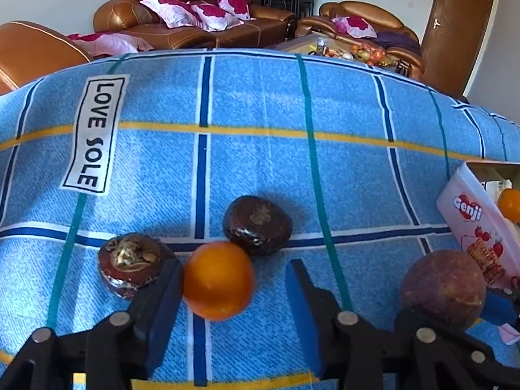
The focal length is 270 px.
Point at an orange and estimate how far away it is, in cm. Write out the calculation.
Location: (219, 274)
Opposite edges: (219, 241), (219, 320)
Apparent size = 320 − 241 = 79 px
Actual size ≈ 3.5 cm
Distance from the camera = focal length × actual size / apparent size = 270 × 3.5 / 79 = 12.0 cm
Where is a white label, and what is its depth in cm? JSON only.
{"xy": [97, 113], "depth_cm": 17.4}
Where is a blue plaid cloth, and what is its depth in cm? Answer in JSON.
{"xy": [355, 149], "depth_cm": 19.9}
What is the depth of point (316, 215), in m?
0.172
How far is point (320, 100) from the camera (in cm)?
19.9
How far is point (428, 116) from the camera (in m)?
0.215
